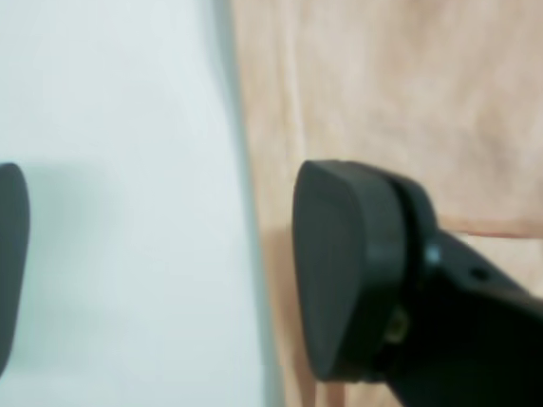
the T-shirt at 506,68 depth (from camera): 17.7 centimeters
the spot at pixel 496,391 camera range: 7.4 centimeters
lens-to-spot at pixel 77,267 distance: 20.9 centimeters
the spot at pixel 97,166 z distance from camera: 20.3 centimeters
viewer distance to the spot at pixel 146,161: 20.1 centimeters
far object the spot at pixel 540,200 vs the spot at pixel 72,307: the spot at pixel 72,307
